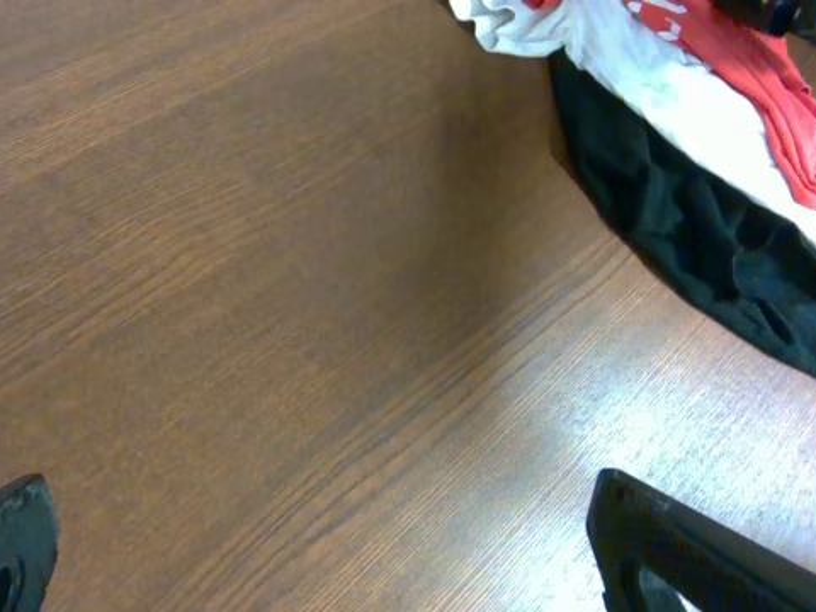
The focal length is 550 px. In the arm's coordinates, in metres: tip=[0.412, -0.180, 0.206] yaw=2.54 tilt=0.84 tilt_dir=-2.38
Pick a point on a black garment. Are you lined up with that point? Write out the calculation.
Black garment: pixel (726, 252)
Where the gripper would land if it went straight down: (233, 509)
Gap right in the picture: about 0.350 m
Gap up in the picture: about 0.182 m
Picture right, in the arm's axes = (cos(yaw), sin(yaw)) = (cos(2.54), sin(2.54)) = (-0.824, 0.566)
Picture up, in the arm's axes = (-sin(yaw), cos(yaw)) = (-0.566, -0.824)
Move = gap right * picture right + gap up * picture up = 0.350 * (-0.824, 0.566) + 0.182 * (-0.566, -0.824) = (-0.391, 0.048) m
New position = tip + move = (0.412, -0.180) + (-0.391, 0.048) = (0.021, -0.132) m
Distance to move = sqrt((-0.391)^2 + 0.048^2) = 0.394 m
Lined up (within 0.02 m)? 0.394 >= 0.02, so no
